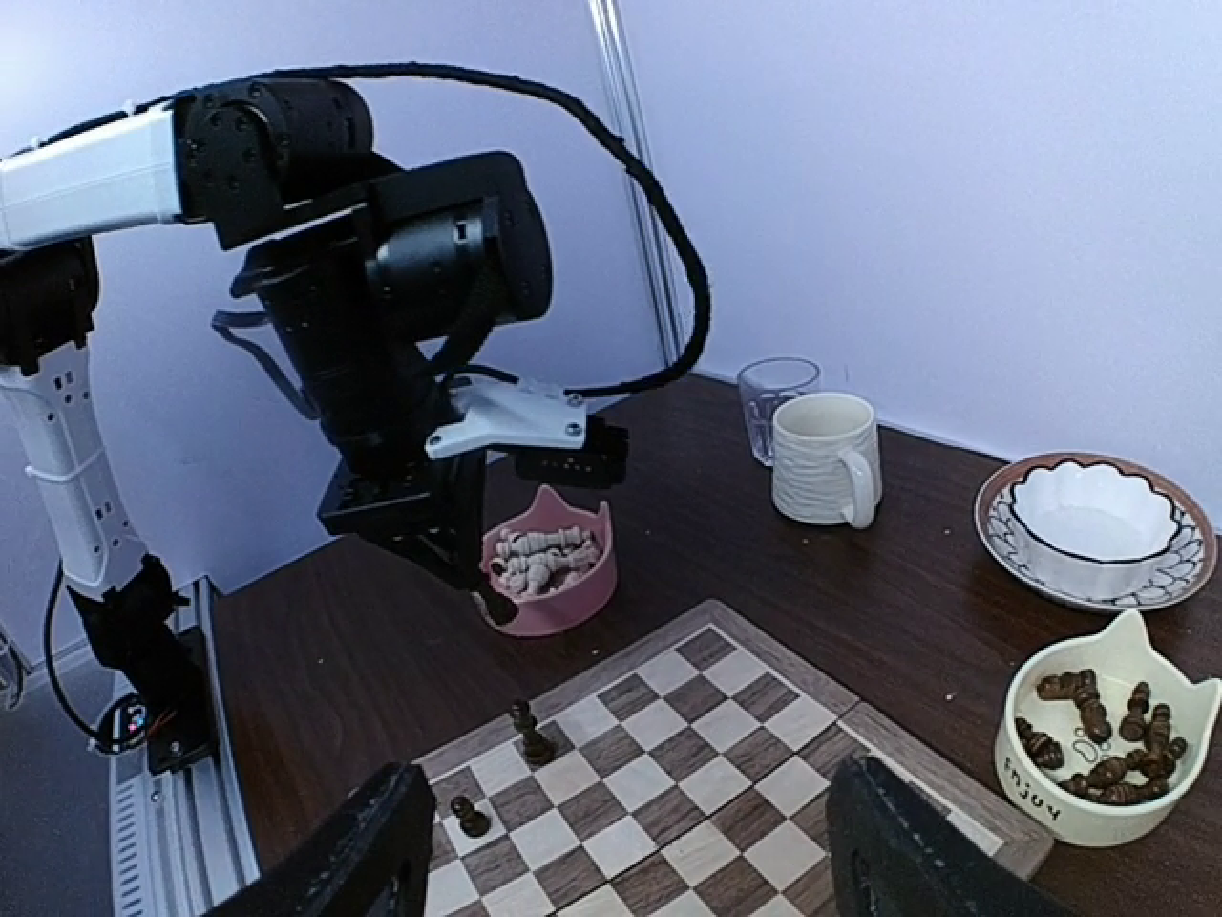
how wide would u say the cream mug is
Approximately 90 millimeters.

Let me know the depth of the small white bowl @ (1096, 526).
Approximately 418 millimeters.

